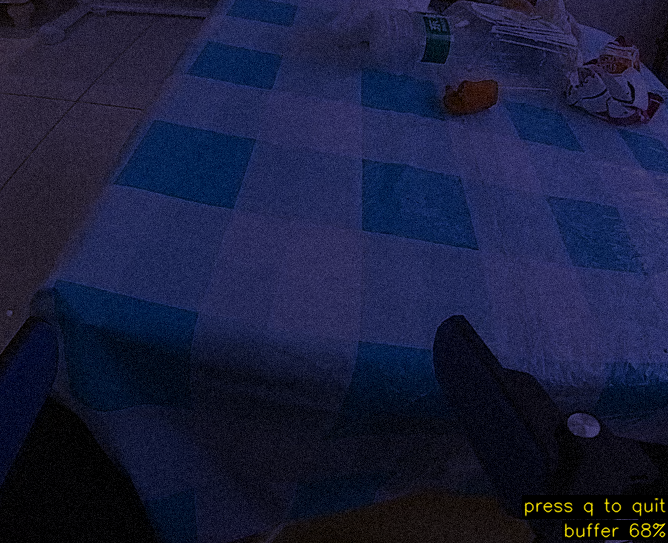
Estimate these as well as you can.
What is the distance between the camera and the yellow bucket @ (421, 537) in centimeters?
Approximately 42.7cm.
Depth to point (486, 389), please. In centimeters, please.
Somewhere near 9.8cm.
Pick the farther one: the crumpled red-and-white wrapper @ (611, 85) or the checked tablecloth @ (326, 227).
That's the crumpled red-and-white wrapper.
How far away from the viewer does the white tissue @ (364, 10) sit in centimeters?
Estimated at 29.8cm.
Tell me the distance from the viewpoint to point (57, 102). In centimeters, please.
Around 97.2cm.
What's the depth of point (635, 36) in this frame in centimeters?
It's about 128.0cm away.
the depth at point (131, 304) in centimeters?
Somewhere near 16.4cm.
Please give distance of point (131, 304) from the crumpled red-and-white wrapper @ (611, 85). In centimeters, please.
It comes to 36.9cm.
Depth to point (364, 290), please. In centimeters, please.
It's 19.1cm away.
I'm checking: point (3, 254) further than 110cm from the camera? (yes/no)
no
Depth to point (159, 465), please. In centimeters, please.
20.3cm, roughly.
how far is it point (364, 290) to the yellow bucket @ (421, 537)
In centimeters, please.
Roughly 35.8cm in a straight line.
